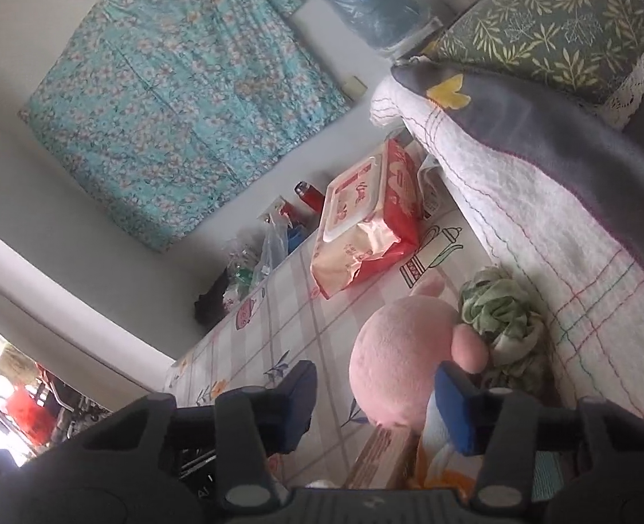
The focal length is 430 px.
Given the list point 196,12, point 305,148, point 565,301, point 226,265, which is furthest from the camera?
point 226,265

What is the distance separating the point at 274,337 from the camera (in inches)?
21.51

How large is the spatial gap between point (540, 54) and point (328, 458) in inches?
15.32

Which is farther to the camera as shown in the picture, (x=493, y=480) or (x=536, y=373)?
(x=536, y=373)

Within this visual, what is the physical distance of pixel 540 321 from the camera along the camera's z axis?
20.6 cm

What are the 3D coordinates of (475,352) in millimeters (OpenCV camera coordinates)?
(79, 47, 210)

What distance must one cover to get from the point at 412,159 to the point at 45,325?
178.4 centimetres

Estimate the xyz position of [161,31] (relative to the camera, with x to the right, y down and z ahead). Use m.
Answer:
(-0.709, -0.970, 1.552)

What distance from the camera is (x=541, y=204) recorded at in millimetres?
234

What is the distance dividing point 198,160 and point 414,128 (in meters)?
1.633

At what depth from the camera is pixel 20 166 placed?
1.659 m

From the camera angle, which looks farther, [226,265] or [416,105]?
[226,265]

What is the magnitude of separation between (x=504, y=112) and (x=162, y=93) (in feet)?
5.758

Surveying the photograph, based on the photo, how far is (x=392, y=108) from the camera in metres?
0.528

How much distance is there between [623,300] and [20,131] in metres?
2.364

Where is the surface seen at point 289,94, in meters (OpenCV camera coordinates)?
(-0.151, -0.712, 1.741)

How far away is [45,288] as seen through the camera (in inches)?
59.52

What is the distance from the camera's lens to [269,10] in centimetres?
154.2

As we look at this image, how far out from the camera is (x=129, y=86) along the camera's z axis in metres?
1.660

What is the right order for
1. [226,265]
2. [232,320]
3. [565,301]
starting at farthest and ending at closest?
[226,265] → [232,320] → [565,301]

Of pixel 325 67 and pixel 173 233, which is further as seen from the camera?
pixel 173 233

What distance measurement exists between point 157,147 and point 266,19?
0.735 meters

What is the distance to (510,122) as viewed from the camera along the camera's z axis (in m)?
0.276
